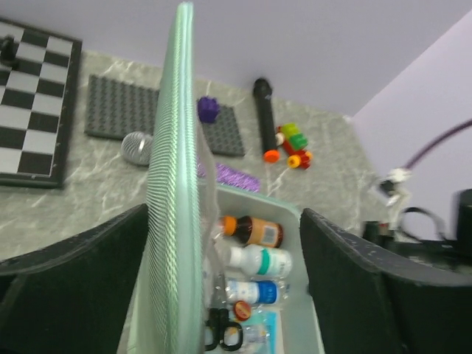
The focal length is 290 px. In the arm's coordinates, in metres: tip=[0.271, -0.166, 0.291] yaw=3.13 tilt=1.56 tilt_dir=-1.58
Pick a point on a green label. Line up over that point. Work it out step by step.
Green label: pixel (266, 258)
Where the gripper would land: (122, 318)
Gap right in the image ≈ 0.175 m
Gap up in the image ≈ 0.096 m
Image right, in the arm's axes = (cos(yaw), sin(yaw)) = (cos(3.13), sin(3.13)) = (-1.000, 0.012)
Image up, in the arm's axes = (-sin(yaw), cos(yaw)) = (-0.012, -1.000)
Move = gap right × image right + gap up × image up = 0.175 × (-1.000, 0.012) + 0.096 × (-0.012, -1.000) = (-0.176, -0.094) m
Goal = tip + move = (0.271, -0.166) + (-0.176, -0.094) = (0.095, -0.260) m
Length of the move = √((-0.176)² + (-0.094)²) = 0.200 m
Lined up before the move (within 0.02 m)? 0.200 ≥ 0.02, so no
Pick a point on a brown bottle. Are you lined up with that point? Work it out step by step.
Brown bottle: pixel (249, 230)
Where the gripper would land: (122, 318)
Gap right in the image ≈ 0.149 m
Gap up in the image ≈ 0.139 m
Image right, in the arm's axes = (cos(yaw), sin(yaw)) = (cos(3.13), sin(3.13)) = (-1.000, 0.012)
Image up, in the arm's axes = (-sin(yaw), cos(yaw)) = (-0.012, -1.000)
Move = gap right × image right + gap up × image up = 0.149 × (-1.000, 0.012) + 0.139 × (-0.012, -1.000) = (-0.151, -0.137) m
Goal = tip + move = (0.271, -0.166) + (-0.151, -0.137) = (0.120, -0.303) m
Length of the move = √((-0.151)² + (-0.137)²) = 0.204 m
Lined up (within 0.02 m)? 0.204 ≥ 0.02, so no
